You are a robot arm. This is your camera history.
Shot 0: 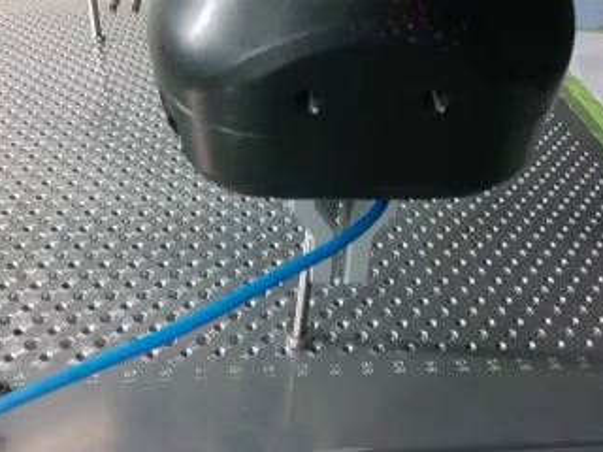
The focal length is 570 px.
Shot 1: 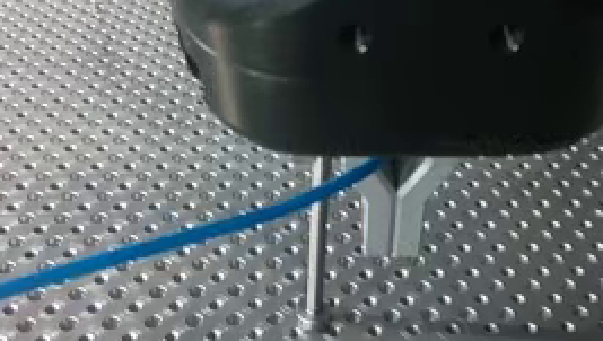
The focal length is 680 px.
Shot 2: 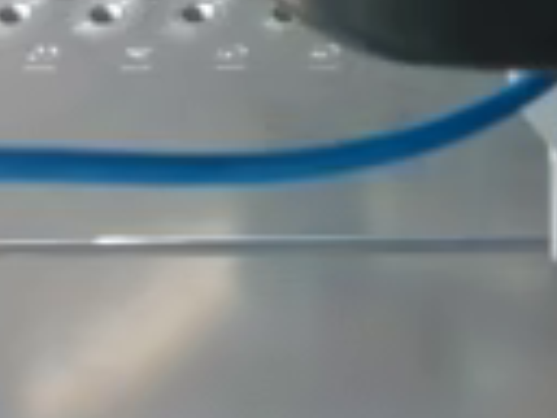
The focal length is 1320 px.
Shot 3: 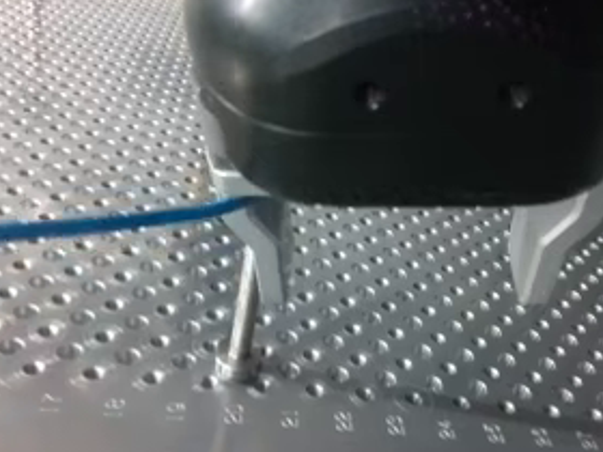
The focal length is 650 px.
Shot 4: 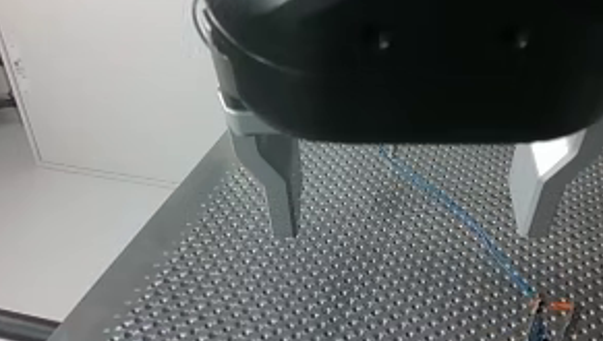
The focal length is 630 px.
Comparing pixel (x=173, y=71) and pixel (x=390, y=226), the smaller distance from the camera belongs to pixel (x=390, y=226).
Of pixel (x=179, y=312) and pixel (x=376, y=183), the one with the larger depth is pixel (x=376, y=183).
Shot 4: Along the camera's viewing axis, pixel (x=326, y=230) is 30.2 inches out.
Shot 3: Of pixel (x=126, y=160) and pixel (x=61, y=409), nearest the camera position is pixel (x=61, y=409).
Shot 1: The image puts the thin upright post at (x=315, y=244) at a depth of 12.3 inches.
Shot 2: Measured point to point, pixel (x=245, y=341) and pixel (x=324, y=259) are 0.9 inches apart.
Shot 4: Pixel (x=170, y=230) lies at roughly 30.6 inches from the camera.
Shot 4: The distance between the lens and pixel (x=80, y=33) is 72.0 inches.
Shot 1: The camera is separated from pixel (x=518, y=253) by 15.2 inches.
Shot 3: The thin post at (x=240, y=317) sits 9.4 inches from the camera.
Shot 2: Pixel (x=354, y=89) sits 10.8 inches from the camera.
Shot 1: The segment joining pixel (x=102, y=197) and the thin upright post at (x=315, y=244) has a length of 6.6 inches.
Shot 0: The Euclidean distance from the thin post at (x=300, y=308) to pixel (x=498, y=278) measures 6.6 inches.
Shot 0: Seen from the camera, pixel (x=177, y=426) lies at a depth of 12.0 inches.
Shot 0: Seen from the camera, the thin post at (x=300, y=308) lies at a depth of 13.3 inches.
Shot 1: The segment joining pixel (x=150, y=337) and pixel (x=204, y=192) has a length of 4.5 inches.
